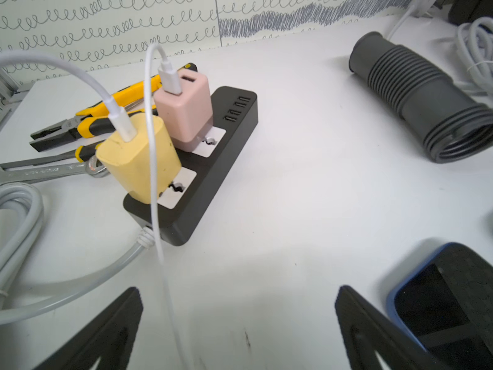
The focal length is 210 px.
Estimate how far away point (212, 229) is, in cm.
16.5
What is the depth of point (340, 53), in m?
0.30
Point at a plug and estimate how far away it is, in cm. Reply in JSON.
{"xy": [184, 111], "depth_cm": 14.0}
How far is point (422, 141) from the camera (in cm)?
18.0
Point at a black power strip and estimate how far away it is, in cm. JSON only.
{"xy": [234, 102], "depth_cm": 20.6}
